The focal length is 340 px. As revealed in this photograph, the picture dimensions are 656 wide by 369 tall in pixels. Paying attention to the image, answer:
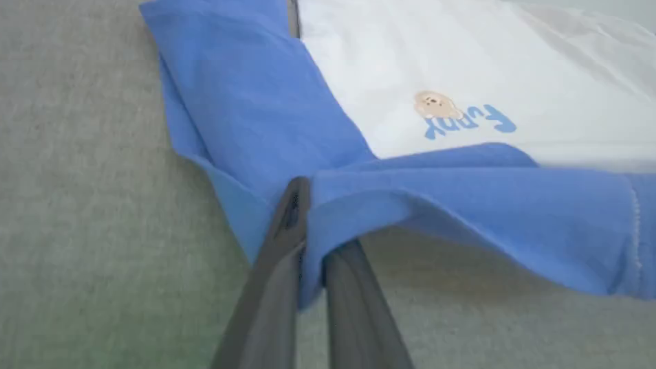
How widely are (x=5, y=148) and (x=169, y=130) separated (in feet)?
0.191

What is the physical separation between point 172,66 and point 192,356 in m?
0.126

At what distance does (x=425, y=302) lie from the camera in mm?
145

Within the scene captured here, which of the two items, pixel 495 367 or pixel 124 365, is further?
pixel 495 367

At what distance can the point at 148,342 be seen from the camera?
105 millimetres

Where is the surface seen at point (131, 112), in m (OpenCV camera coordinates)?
(-0.084, -0.031, 0.137)

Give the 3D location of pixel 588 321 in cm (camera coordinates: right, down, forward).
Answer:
(12.7, 6.7, 17.6)

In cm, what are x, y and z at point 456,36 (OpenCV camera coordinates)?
(10.6, -12.2, 28.0)

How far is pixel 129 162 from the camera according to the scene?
127 millimetres

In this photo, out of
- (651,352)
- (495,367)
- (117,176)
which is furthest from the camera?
(651,352)

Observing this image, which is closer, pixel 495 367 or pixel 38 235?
pixel 38 235

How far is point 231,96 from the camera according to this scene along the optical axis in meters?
0.148

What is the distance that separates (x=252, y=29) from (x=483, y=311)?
0.173 metres

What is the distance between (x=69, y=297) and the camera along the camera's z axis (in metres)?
0.101

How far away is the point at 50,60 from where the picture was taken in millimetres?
131

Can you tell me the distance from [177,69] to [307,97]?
64mm

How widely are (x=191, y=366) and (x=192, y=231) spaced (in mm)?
45

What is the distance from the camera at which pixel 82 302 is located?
0.102m

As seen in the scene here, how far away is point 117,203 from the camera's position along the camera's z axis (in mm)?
119

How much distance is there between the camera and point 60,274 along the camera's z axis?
103 mm

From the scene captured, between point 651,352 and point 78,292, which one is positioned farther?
point 651,352

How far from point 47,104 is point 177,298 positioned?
9.4 centimetres

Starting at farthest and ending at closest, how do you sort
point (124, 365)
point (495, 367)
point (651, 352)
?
point (651, 352) → point (495, 367) → point (124, 365)
